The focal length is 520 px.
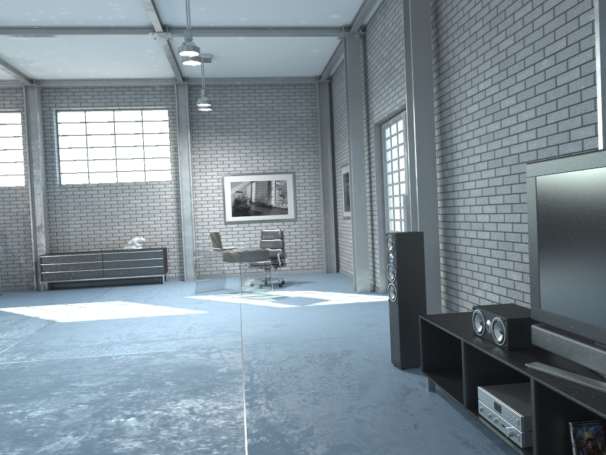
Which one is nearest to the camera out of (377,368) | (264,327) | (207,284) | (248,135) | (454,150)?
(377,368)

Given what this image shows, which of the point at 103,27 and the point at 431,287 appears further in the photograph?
the point at 103,27

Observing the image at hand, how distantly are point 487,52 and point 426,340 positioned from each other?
2.33 m

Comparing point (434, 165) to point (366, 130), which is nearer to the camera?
point (434, 165)

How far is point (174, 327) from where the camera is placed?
5.99 m

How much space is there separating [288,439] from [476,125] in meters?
2.99

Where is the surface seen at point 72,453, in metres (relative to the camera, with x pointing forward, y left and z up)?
(2.80, 1.23, -1.21)

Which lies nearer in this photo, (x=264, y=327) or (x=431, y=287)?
(x=431, y=287)

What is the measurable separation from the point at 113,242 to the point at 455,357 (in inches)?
330

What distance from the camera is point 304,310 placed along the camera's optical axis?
22.0 ft

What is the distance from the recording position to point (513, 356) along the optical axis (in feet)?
8.24

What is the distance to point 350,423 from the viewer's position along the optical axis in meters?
3.04

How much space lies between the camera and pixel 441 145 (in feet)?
17.0

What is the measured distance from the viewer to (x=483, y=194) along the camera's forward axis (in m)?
4.37

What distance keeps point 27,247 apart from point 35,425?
797cm

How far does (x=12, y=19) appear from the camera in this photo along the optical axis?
23.0ft

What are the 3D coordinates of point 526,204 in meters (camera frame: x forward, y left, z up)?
(3.73, -1.59, 0.17)

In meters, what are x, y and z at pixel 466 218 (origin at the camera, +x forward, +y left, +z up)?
(4.72, -1.47, 0.08)

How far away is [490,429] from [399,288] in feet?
4.87

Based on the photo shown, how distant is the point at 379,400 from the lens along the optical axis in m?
3.39

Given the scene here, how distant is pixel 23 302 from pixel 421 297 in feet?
23.2

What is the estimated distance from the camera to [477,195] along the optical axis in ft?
14.7

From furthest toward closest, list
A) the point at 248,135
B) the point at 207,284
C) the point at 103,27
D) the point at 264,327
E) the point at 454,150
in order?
1. the point at 248,135
2. the point at 207,284
3. the point at 103,27
4. the point at 264,327
5. the point at 454,150
